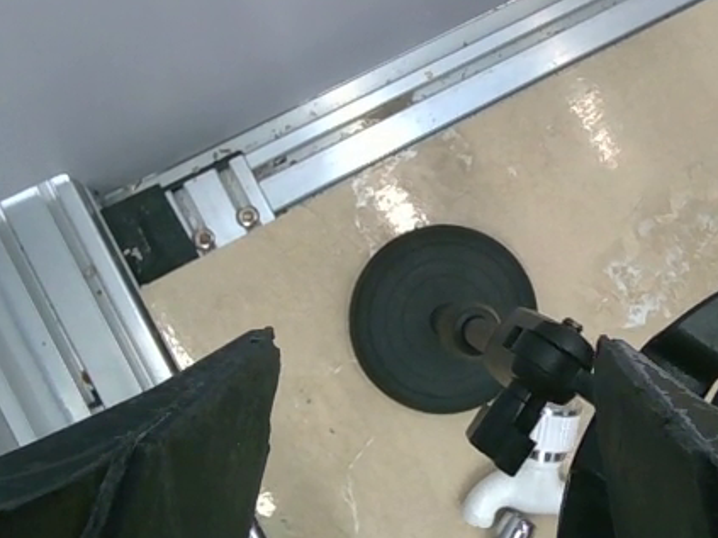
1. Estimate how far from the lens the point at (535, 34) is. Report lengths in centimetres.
around 46.1 centimetres
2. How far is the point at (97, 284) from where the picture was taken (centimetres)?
around 44.5 centimetres
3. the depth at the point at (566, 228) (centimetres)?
around 43.2 centimetres
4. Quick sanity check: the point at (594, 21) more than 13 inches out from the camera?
yes
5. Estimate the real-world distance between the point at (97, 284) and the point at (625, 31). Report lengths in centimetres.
around 35.7 centimetres
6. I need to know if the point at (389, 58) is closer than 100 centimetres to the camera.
yes
